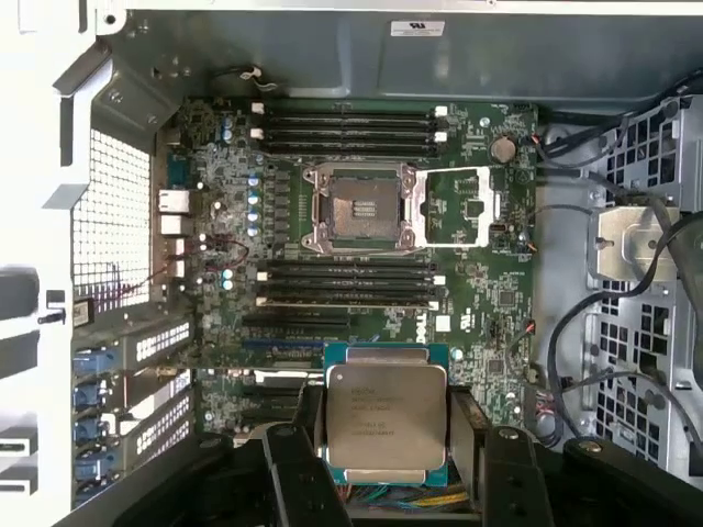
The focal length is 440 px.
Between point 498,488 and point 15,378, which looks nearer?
point 498,488

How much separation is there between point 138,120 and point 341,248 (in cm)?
17.4

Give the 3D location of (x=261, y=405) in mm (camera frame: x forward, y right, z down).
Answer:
(372, -78, 118)

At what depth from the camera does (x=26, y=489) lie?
370 millimetres

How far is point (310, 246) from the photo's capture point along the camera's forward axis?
36.4 centimetres

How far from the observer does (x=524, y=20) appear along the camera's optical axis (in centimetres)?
22.3

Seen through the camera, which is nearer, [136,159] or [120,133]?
[120,133]

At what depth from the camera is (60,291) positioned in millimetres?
218

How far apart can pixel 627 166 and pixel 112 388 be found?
1.325 ft

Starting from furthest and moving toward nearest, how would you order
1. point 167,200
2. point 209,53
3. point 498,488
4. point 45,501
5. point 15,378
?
point 15,378 > point 167,200 > point 209,53 > point 45,501 > point 498,488

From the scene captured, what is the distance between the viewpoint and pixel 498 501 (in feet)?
0.273

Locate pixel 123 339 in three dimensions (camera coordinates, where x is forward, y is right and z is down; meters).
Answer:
(0.262, -0.139, 0.043)

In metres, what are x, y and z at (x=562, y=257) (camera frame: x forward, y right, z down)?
(0.381, 0.185, -0.010)

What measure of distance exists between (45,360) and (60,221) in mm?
72

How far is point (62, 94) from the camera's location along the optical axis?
227 millimetres

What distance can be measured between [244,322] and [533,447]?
289mm

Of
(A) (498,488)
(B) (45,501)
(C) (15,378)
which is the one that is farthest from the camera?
(C) (15,378)

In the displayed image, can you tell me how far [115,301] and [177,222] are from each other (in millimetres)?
81

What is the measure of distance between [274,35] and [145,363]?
222mm

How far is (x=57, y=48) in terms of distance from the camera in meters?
0.214

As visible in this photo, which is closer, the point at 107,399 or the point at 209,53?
the point at 107,399

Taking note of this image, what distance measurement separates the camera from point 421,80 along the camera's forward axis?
1.077ft

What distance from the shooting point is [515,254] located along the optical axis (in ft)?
1.203
